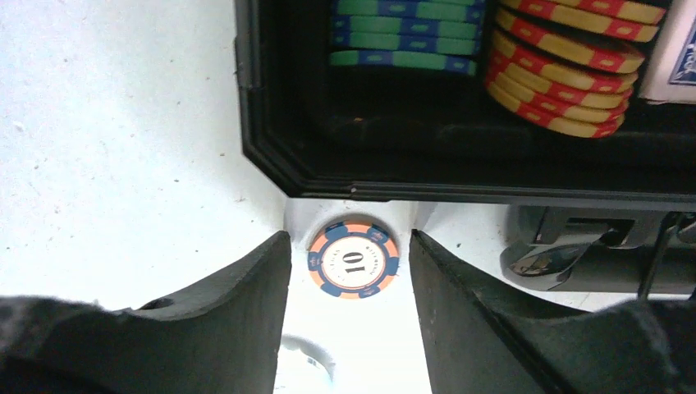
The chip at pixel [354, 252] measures 4.0 centimeters across.
